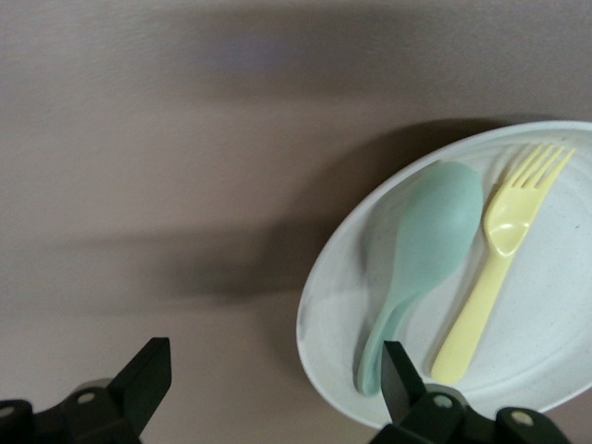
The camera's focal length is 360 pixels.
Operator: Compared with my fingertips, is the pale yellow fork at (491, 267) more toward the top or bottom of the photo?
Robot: Top
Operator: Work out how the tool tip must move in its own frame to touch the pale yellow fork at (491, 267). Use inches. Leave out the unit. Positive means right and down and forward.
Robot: 4.4, -1.5, 1.1
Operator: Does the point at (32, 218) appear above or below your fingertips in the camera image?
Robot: Above
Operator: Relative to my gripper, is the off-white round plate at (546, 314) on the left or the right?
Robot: right
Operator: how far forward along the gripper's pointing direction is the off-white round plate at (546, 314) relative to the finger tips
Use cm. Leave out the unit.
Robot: 5.4
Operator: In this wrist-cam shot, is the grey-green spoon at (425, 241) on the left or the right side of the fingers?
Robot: right
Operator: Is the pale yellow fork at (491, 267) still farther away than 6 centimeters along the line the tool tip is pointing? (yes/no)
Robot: No
